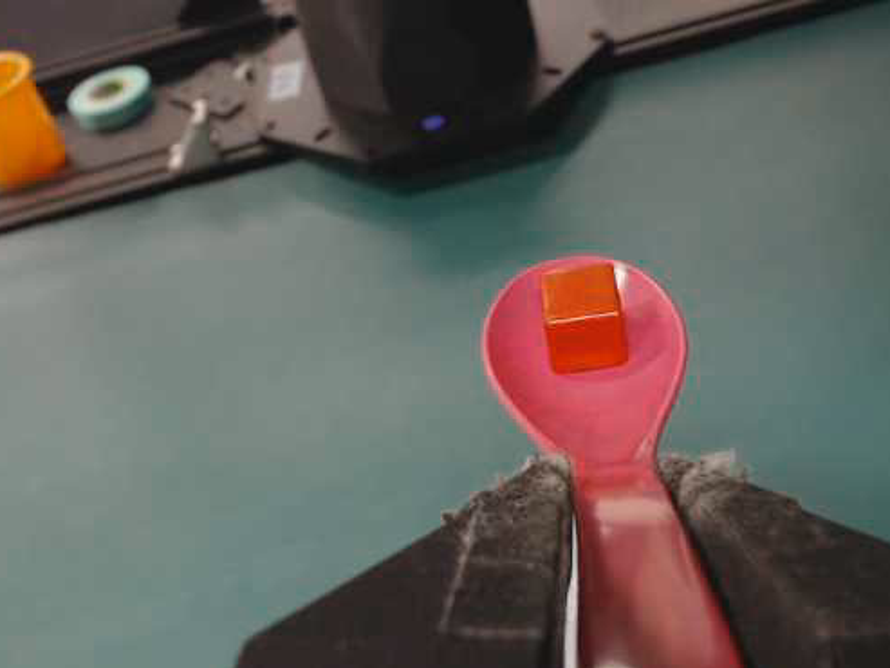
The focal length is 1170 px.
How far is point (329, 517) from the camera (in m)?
0.452
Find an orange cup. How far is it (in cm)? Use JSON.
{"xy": [4, 118], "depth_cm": 64.9}
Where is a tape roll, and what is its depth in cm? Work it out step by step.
Pixel: (114, 94)
Opposite edges: (68, 112), (152, 89)
Size in pixels = √((152 - 68)² + (112 - 89)²) = 87 px
True size ≈ 5.2 cm
Depth = focal length · true size / size in pixels = 1170 · 5.2 / 87 = 69.9 cm
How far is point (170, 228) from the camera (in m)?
0.612
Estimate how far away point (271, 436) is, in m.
0.490
